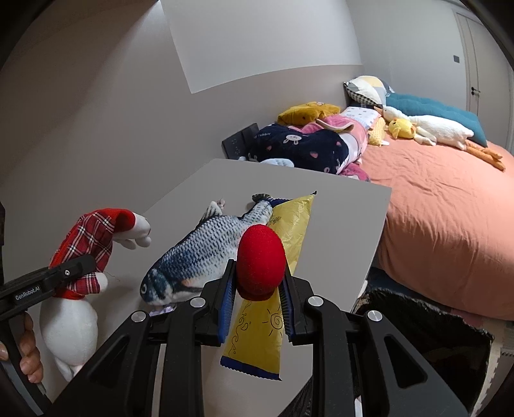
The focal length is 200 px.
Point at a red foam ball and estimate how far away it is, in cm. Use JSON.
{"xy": [261, 254], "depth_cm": 9.5}
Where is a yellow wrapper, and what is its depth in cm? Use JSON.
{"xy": [254, 342], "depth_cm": 10.7}
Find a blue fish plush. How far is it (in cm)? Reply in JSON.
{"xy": [197, 261], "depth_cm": 22.9}
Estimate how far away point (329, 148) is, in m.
0.495
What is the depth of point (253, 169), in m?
0.464
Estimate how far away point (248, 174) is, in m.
0.456
